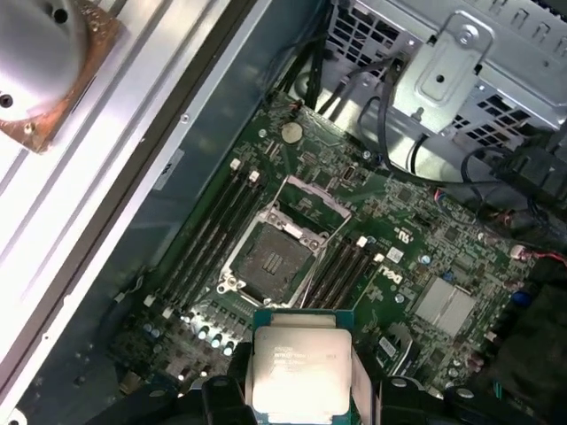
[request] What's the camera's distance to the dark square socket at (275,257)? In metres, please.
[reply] Looks like 0.332m.
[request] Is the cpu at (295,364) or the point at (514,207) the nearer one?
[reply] Pretty sure it's the cpu at (295,364).
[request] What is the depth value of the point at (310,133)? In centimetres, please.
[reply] It's about 33.7cm away.
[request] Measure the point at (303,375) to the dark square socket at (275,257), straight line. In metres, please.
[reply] Somewhere around 0.185m.
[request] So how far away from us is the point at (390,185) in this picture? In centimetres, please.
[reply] Looks like 33.7cm.
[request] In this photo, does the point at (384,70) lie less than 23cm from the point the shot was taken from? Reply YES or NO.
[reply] NO
